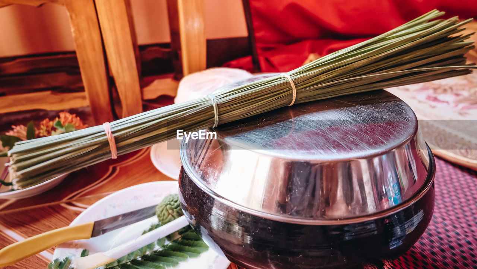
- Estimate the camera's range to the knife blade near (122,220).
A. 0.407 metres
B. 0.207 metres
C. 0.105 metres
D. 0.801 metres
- A
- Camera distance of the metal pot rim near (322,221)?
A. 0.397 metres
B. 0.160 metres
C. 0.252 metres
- C
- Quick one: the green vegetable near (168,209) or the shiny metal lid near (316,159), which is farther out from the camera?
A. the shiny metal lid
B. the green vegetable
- B
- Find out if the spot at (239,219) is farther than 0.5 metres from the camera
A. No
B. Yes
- A
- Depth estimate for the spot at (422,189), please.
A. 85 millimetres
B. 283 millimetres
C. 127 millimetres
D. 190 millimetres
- B
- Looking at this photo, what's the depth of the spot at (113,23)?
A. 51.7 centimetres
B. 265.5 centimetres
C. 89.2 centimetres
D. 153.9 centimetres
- A
